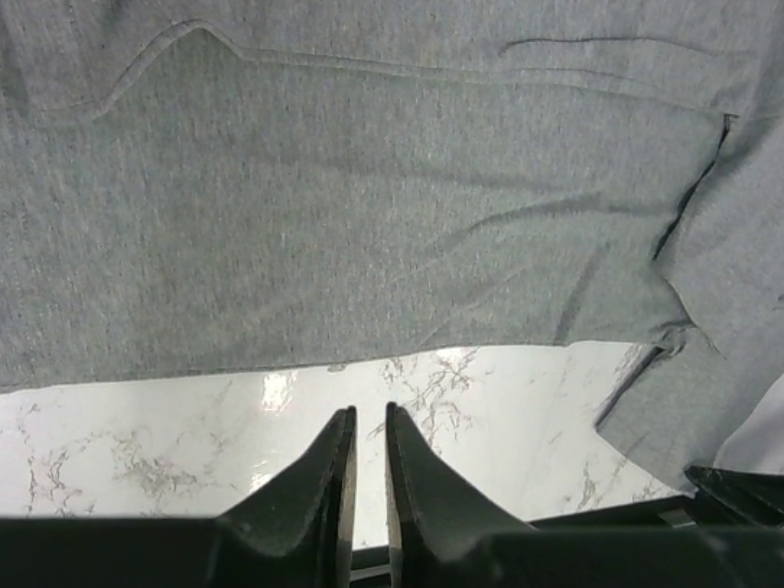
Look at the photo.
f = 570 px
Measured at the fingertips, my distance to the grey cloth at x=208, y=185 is 0.147 m.
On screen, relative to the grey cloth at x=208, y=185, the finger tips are lower.
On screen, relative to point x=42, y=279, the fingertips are lower.
